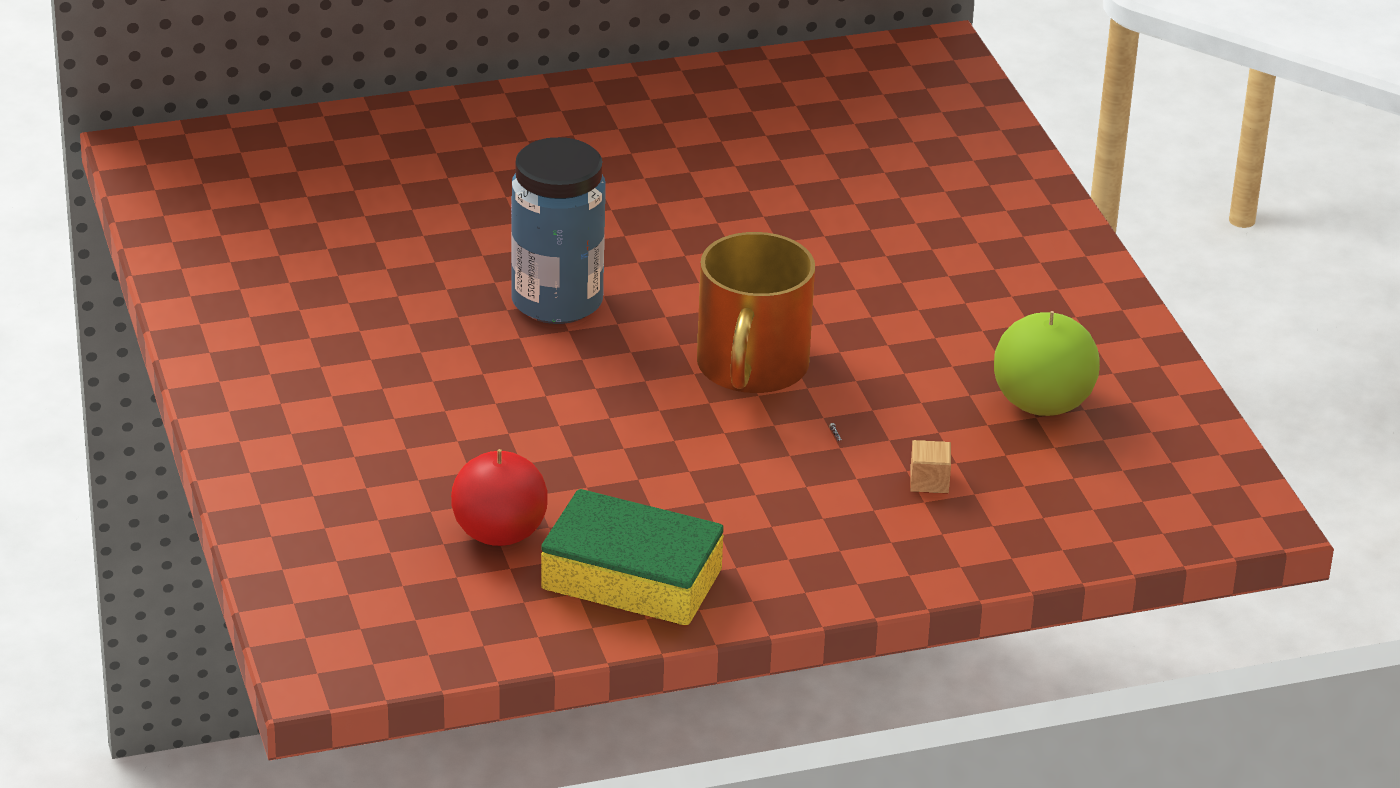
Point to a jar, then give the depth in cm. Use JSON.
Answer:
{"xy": [558, 230], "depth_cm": 265.3}

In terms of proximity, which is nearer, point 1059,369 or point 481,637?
point 481,637

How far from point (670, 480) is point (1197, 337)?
4.572ft

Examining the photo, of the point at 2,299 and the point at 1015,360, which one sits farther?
the point at 2,299

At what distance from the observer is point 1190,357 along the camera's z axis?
2.70 m

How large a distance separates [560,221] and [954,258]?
0.32 m

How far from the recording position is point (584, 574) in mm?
2442

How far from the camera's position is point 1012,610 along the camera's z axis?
2476 millimetres

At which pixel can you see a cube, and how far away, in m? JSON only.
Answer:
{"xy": [930, 466], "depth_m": 2.547}

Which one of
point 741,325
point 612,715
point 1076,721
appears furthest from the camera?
point 612,715

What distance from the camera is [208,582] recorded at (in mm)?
3200

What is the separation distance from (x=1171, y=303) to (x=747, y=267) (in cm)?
130.1

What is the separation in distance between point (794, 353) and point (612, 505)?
227 mm

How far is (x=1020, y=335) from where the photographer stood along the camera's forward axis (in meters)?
2.61

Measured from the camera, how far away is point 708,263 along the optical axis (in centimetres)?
264.8

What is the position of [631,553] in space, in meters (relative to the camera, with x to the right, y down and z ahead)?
(-0.044, 0.102, 2.438)

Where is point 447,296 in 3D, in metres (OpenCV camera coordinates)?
(-0.181, -0.070, 2.730)

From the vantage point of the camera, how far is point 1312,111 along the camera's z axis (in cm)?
421.0

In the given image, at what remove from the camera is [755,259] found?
2673 millimetres
